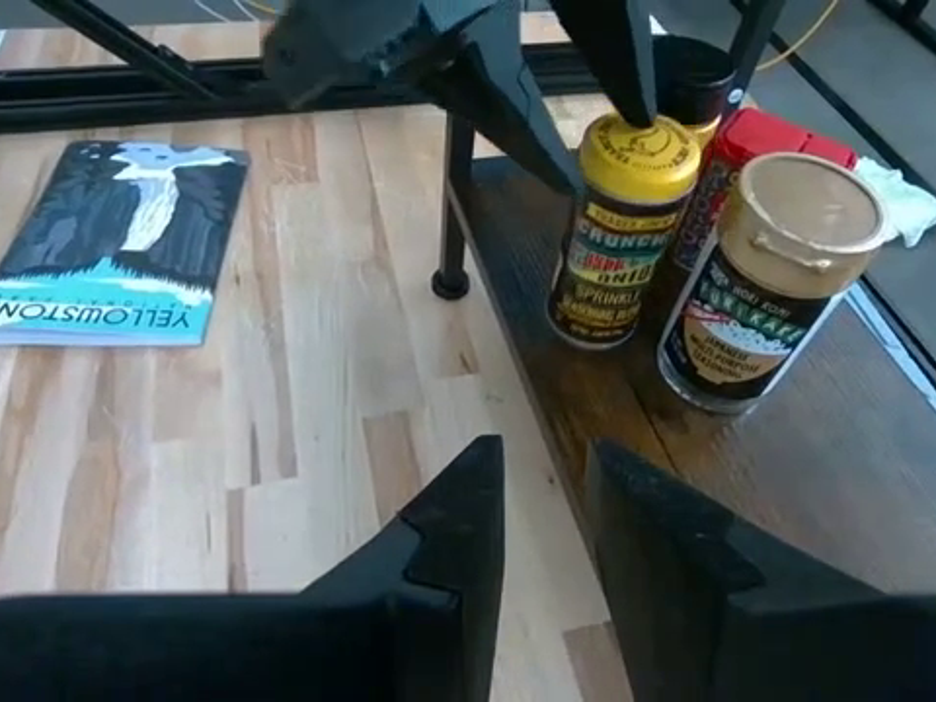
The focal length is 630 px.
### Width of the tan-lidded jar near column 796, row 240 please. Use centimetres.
5.5

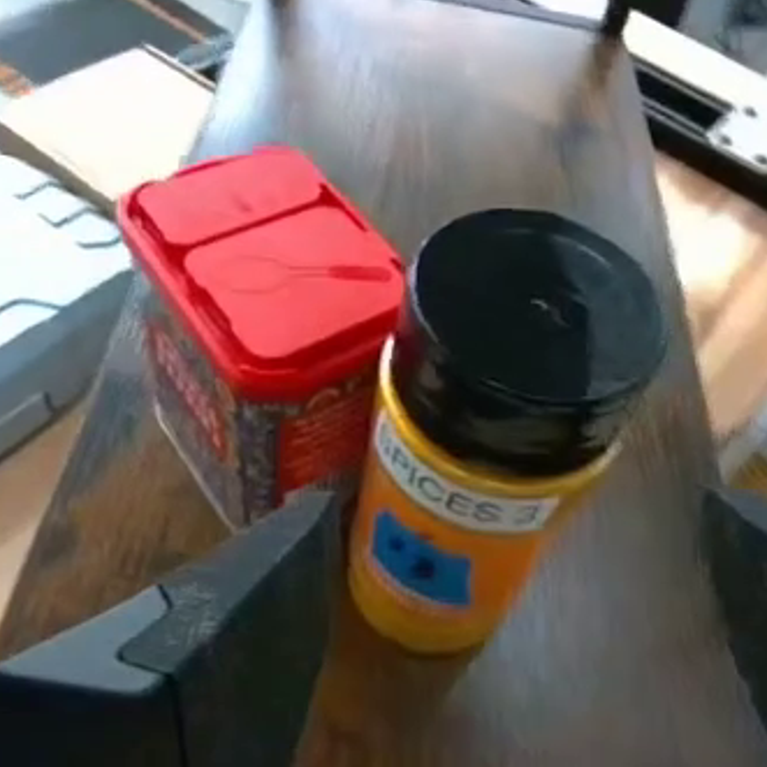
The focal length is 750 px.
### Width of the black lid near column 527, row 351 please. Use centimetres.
3.8

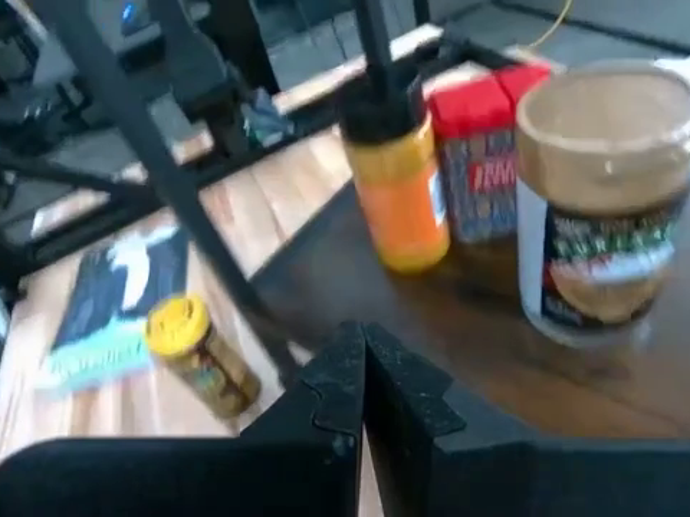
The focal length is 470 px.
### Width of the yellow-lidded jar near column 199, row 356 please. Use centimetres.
4.0

